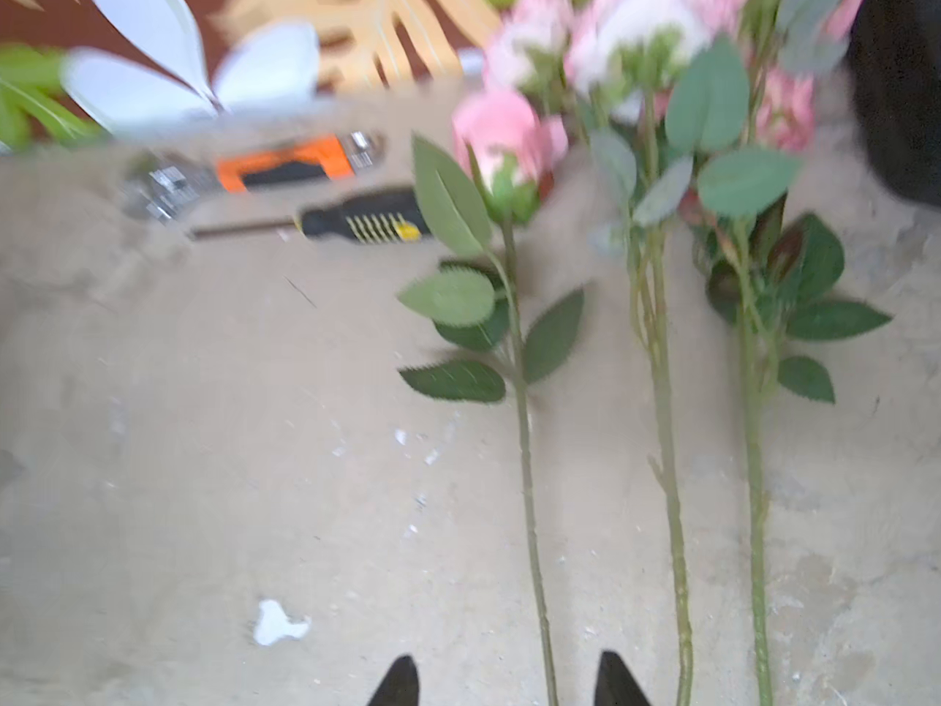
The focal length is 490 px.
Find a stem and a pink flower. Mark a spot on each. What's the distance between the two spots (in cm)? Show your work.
Stem: at (516, 336), depth ≈ 25.4 cm
Pink flower: at (536, 25), depth ≈ 26.9 cm
Offset in the image plane ≈ 16.1 cm
Depth offset = 26.9 - 25.4 = 1.5 cm
Straight-line distance = √(offset in the image plane² + depth offset²) = √(16.1² + 1.5²) = 16.2 cm
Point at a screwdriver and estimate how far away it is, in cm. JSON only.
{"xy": [375, 217], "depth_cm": 29.4}
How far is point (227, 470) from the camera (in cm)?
29.0
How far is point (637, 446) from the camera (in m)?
0.250
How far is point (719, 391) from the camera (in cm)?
25.1
